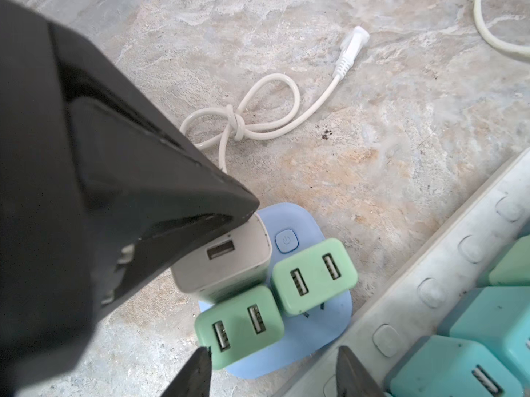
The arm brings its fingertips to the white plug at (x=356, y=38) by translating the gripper 0.089 m to the right, 0.131 m up and 0.248 m forward.
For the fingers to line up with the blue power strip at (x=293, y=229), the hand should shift 0.016 m to the right.
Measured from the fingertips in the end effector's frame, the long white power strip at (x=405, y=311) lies 0.086 m to the right, 0.032 m down and 0.054 m forward.
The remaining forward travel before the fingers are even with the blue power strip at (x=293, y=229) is 0.097 m.
